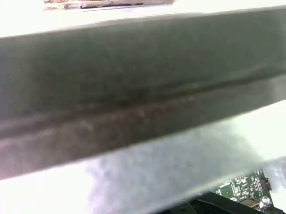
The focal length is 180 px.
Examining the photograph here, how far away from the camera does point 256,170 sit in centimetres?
19.1

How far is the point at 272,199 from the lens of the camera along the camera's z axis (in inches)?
8.07

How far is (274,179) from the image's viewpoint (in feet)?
0.689

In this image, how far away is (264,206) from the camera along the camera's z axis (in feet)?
0.614

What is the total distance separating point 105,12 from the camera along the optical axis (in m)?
0.201

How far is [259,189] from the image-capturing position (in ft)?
0.619

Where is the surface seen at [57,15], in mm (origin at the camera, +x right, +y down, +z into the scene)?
(-91, -101, 189)

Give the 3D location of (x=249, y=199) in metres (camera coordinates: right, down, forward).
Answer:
(0.111, 0.094, 0.181)

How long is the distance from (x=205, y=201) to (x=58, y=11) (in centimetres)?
23.1

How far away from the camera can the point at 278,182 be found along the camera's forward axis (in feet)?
0.691

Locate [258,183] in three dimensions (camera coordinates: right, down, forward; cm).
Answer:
(12.6, 8.1, 18.9)

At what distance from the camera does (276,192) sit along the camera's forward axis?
208 millimetres

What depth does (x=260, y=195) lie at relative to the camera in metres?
0.188
